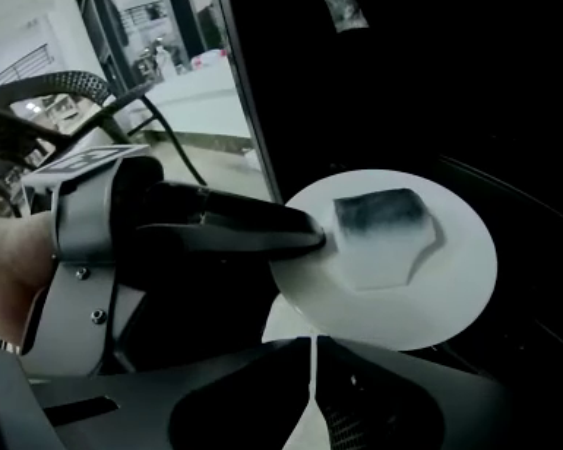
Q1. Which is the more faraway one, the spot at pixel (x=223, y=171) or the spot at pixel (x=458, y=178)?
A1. The spot at pixel (x=223, y=171)

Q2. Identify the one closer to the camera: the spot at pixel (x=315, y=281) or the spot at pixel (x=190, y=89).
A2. The spot at pixel (x=315, y=281)

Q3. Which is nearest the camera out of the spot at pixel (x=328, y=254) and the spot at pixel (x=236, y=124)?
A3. The spot at pixel (x=328, y=254)

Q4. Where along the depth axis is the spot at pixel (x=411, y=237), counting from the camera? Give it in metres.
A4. 0.116 metres

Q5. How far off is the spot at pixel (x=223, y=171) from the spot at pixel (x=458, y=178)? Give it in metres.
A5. 0.818 metres

